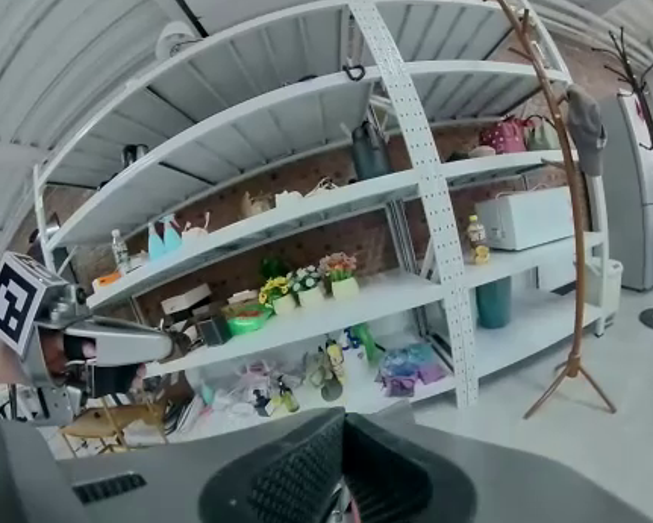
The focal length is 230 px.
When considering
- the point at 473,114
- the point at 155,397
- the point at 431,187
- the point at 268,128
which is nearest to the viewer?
the point at 431,187

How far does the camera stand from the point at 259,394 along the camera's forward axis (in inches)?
38.87

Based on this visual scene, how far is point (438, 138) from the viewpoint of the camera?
1.319 meters

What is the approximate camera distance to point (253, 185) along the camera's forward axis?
1.417 m

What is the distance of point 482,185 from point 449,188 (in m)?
0.278

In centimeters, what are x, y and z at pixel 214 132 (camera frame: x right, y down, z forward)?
(-43.4, -50.6, 82.2)

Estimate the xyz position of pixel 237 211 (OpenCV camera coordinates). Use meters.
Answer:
(-0.567, -0.326, 1.445)

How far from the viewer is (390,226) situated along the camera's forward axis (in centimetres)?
132.6

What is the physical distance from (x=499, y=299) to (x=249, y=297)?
4.533ft

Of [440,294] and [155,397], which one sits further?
[155,397]

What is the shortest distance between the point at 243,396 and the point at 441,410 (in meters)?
1.015

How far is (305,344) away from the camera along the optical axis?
143.6 cm

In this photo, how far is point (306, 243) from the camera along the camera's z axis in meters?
1.434

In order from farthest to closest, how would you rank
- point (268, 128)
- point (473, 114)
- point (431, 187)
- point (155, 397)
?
point (473, 114)
point (155, 397)
point (268, 128)
point (431, 187)

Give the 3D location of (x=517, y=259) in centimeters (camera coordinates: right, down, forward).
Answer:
(78.2, -3.4, 77.2)

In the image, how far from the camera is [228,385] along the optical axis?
4.297 ft

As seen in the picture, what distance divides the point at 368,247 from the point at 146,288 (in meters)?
1.603

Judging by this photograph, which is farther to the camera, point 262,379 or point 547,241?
point 262,379

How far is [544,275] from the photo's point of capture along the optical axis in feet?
4.172

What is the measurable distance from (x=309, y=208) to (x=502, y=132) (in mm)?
940

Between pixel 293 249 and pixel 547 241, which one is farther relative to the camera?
pixel 293 249

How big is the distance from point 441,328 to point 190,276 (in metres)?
1.694

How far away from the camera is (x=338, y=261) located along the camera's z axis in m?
1.013
